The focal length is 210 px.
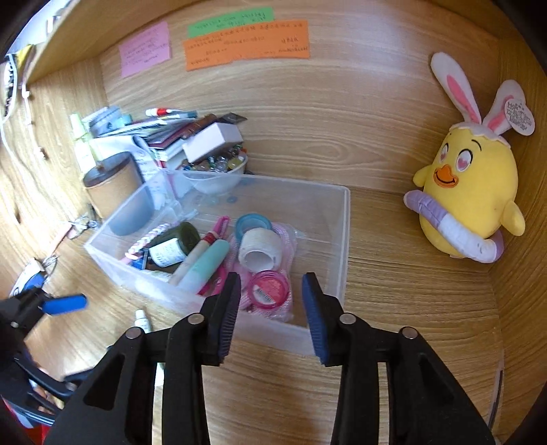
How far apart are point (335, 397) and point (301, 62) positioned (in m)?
0.389

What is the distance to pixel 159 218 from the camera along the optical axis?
0.281m

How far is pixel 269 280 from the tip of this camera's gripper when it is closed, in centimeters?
4.4

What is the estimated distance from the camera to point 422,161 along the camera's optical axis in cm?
26.5

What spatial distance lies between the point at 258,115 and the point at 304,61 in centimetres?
11.6

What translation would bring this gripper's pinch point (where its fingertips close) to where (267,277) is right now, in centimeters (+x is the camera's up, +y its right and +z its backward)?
(-0.5, -0.3, -4.6)

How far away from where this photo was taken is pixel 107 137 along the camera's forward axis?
23.4 cm

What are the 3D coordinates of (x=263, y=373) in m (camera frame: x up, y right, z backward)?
(-0.125, -0.005, -0.151)

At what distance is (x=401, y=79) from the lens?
19.8 centimetres

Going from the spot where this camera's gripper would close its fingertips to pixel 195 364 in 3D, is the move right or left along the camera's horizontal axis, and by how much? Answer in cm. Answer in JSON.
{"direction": "left", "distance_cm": 2.5}

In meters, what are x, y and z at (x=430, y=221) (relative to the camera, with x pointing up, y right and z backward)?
(0.006, 0.179, -0.184)

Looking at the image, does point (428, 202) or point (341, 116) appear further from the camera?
point (341, 116)

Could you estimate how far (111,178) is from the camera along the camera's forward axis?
22.4 cm

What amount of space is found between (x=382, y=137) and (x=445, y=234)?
0.180m

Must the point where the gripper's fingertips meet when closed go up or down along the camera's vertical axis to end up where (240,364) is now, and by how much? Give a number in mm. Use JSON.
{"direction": "down", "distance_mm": 84}

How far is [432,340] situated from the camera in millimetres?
144

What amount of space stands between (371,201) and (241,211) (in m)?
0.204

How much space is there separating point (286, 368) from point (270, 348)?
2.5 cm

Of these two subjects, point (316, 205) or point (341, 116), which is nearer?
point (316, 205)

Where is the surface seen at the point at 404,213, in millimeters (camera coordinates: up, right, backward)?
(21, 213, -283)

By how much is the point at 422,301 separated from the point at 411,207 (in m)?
0.119

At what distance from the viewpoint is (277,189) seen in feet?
0.785

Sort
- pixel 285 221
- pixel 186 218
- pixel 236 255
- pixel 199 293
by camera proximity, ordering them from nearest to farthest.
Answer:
pixel 199 293, pixel 236 255, pixel 285 221, pixel 186 218

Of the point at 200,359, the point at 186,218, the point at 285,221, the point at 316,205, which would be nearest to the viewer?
the point at 200,359

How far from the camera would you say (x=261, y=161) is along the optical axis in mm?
360

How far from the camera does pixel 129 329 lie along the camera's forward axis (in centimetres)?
6.5
